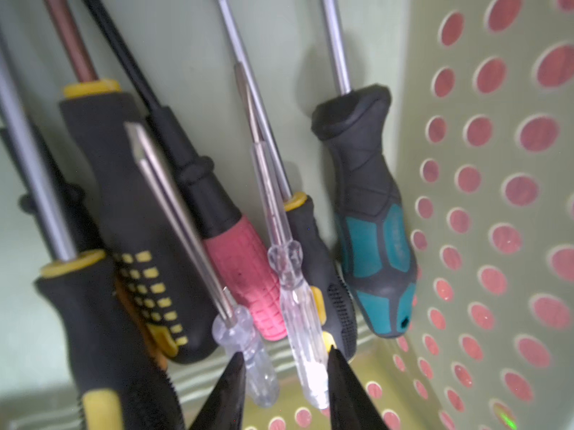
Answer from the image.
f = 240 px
4.3 cm: is the surface at <155, 346> farther than that from the camera?

yes

Let me know the depth of the surface at <232, 247>. I need it in cm.

about 9.0 cm

What's the length of the vector from the surface at <232, 247> to the surface at <155, 346> (cm)?

about 4.4 cm

The surface at <318, 248> is how far from the camera (cm)?

about 10.4 cm

